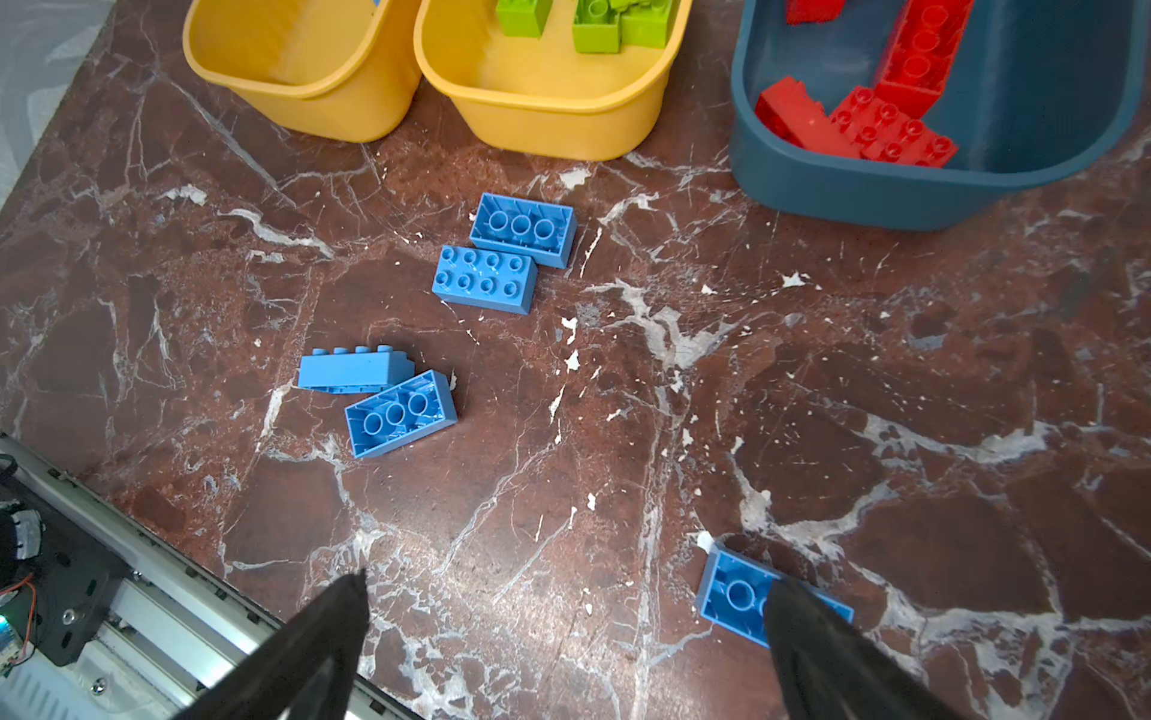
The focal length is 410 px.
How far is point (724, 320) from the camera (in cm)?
25.0
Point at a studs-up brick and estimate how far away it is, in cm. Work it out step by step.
Location: (342, 371)
Opposite edges: (299, 373), (413, 367)
Apparent size = sqrt((413 - 299)**2 + (373 - 367)**2) = 114 px
Real size ~ 7.1 cm
Depth = focal length * real size / apparent size = 410 * 7.1 / 114 = 25.5 cm
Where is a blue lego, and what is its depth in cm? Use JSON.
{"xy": [737, 581], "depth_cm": 20.4}
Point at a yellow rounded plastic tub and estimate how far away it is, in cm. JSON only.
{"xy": [318, 61], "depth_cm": 34.8}
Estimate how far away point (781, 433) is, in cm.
23.3
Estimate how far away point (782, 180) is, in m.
0.216
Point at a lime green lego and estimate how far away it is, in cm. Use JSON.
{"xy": [517, 26], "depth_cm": 30.6}
